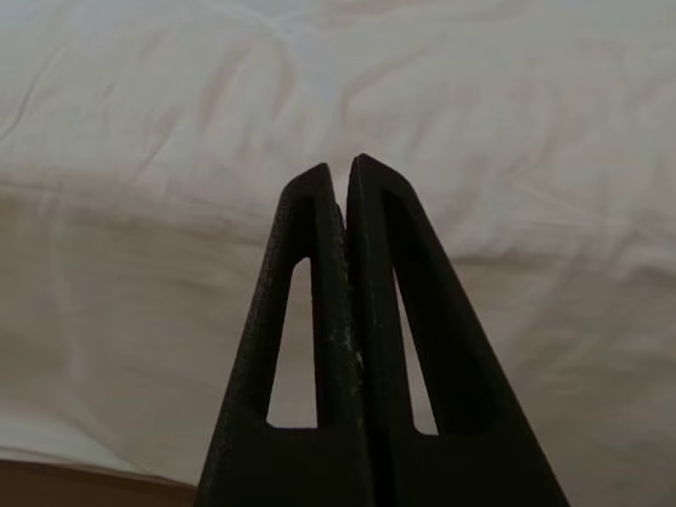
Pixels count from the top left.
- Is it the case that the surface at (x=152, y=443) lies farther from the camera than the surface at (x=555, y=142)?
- Yes.
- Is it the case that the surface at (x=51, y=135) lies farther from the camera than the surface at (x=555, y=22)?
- No.
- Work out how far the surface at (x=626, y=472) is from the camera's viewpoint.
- 19.6 inches.
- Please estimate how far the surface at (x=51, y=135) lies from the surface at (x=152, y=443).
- 8.4 inches.
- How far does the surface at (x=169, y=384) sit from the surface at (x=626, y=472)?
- 11.1 inches.
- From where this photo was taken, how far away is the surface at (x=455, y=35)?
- 20.0 inches.
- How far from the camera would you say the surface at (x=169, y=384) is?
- 19.4 inches.
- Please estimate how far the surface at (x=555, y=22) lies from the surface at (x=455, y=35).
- 3.1 inches.
